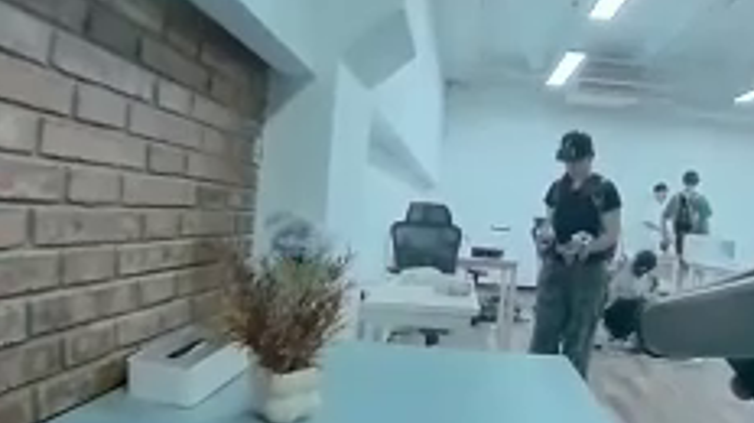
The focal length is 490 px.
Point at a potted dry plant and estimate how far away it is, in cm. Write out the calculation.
Pixel: (284, 300)
Edges: (227, 305), (333, 335)
Size in the image = √((333 − 227)² + (335 − 305)²) = 110 px
Actual size ≈ 15.6 cm
Depth = focal length × actual size ÷ size in the image = 490 × 15.6 ÷ 110 = 69.5 cm
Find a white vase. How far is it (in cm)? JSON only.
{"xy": [284, 398], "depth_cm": 65.3}
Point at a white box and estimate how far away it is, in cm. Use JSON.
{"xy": [183, 369], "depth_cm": 67.9}
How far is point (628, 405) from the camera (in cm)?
287.9
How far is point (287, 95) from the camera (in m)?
1.238
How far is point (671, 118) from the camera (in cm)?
465.3
